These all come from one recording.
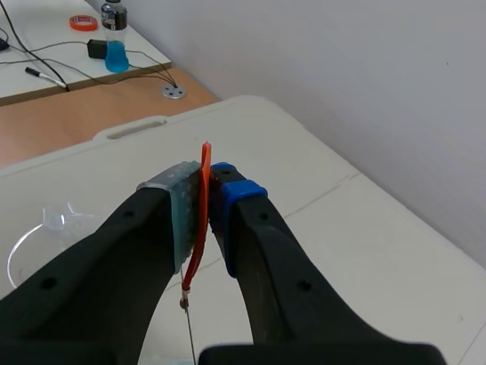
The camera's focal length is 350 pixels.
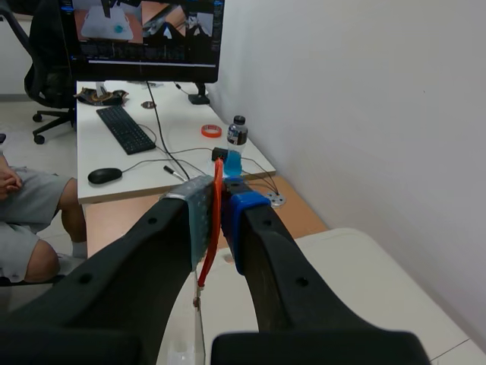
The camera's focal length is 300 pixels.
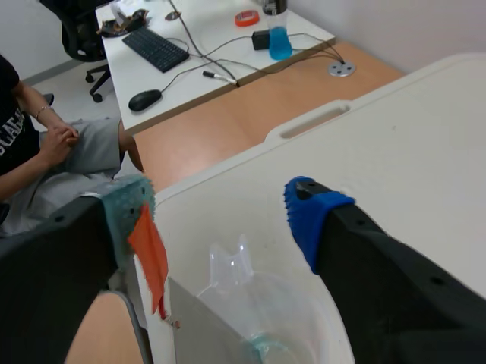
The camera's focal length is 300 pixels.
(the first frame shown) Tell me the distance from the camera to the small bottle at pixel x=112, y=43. 98 centimetres
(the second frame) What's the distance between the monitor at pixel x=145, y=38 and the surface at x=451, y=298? 129 centimetres
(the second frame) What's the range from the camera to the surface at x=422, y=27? 59 centimetres
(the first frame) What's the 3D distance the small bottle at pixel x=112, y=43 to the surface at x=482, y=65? 90 centimetres
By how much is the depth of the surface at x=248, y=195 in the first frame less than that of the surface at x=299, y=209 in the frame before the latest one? 90 centimetres
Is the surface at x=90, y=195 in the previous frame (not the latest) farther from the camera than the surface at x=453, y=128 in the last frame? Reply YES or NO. YES
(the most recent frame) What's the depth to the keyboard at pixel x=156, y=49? 107 centimetres
